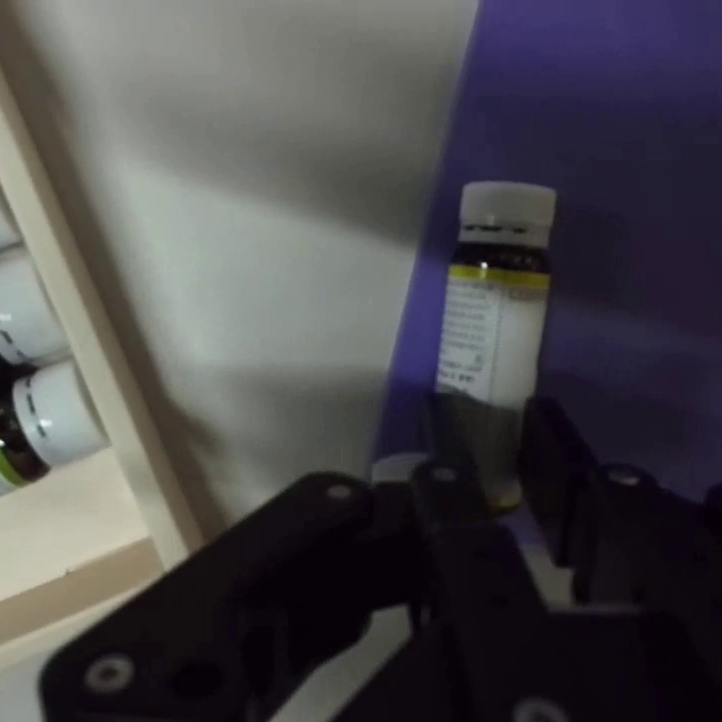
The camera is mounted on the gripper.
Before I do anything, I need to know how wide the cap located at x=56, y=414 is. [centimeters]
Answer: 1.4 centimeters
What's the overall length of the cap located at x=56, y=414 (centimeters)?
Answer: 2.1 centimeters
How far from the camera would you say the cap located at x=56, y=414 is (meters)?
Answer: 0.154 meters
